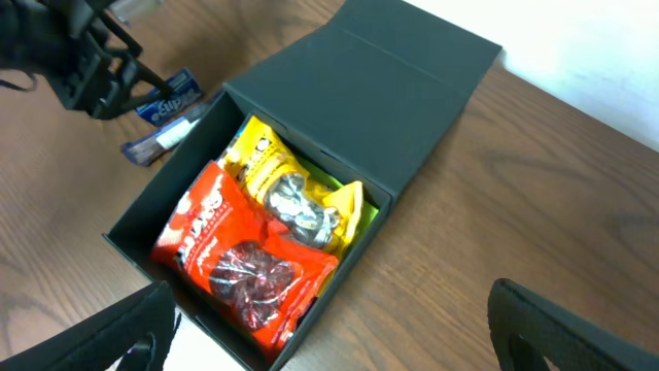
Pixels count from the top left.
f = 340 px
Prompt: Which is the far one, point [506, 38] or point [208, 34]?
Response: Point [208, 34]

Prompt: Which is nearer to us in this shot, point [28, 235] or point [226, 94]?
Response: Point [226, 94]

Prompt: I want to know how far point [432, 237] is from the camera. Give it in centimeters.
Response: About 34.7 cm

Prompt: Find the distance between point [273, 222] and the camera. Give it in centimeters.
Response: About 31.2 cm

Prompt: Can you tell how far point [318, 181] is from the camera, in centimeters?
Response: About 34.0 cm

